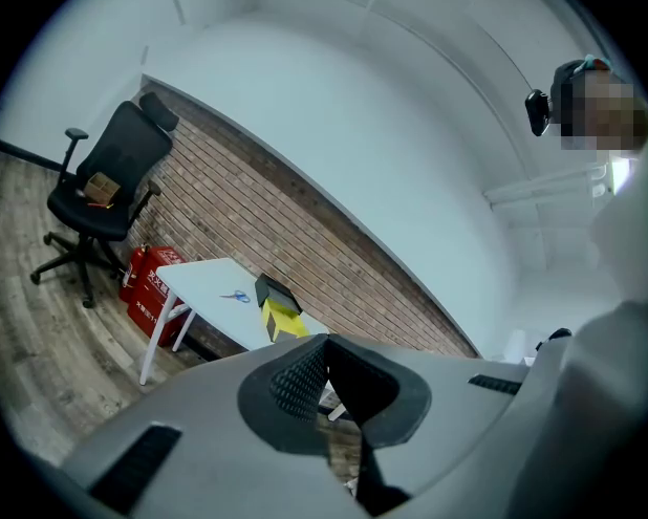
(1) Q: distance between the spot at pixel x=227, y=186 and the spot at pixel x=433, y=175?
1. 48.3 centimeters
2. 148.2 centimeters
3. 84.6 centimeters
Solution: 2. 148.2 centimeters
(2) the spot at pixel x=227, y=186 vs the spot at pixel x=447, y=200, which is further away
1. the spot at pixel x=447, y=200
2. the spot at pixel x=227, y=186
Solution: 1. the spot at pixel x=447, y=200
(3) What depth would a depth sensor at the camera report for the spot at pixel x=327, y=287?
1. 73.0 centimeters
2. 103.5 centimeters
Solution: 2. 103.5 centimeters
